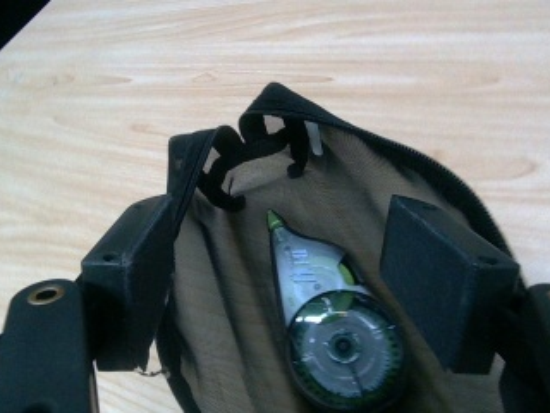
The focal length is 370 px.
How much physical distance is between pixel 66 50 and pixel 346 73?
0.994ft

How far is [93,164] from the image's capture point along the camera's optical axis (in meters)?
0.26

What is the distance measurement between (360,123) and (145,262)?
0.614ft

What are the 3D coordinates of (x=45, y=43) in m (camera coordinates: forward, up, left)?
(0.397, 0.184, 0.259)

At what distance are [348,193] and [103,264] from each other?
150 millimetres

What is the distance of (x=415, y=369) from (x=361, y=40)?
22.6 centimetres

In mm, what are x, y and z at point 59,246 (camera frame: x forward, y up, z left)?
(228, -26, 139)

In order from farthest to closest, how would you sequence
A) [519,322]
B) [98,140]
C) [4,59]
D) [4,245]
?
[4,59]
[98,140]
[4,245]
[519,322]

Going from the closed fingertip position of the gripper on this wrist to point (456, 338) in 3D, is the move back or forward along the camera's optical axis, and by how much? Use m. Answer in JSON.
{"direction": "back", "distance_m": 0.035}

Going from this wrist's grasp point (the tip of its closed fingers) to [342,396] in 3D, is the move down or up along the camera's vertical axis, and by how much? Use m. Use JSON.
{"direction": "down", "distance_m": 0.062}

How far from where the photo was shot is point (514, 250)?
0.17m

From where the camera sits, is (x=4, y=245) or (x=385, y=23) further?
(x=385, y=23)

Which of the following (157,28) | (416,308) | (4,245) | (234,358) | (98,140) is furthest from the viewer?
(157,28)

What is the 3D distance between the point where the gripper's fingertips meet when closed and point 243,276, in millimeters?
85

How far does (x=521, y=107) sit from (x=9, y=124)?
1.291 feet

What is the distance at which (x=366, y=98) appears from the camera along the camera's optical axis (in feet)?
0.80

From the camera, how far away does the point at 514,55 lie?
240mm

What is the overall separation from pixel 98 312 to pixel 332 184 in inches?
6.03

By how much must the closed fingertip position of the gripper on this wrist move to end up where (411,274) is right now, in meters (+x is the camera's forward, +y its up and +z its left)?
(-0.019, -0.008, -0.035)

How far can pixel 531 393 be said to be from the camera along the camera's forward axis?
6.7 cm

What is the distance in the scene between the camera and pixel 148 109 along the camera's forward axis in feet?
0.94

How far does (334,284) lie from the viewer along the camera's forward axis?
16.2 cm

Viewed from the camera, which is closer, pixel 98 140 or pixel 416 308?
pixel 416 308

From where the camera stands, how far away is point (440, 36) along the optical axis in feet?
0.86

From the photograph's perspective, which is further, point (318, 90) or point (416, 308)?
point (318, 90)

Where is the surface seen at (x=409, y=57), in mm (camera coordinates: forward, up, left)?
(258, 100, -90)

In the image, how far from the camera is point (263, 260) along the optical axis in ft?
0.64
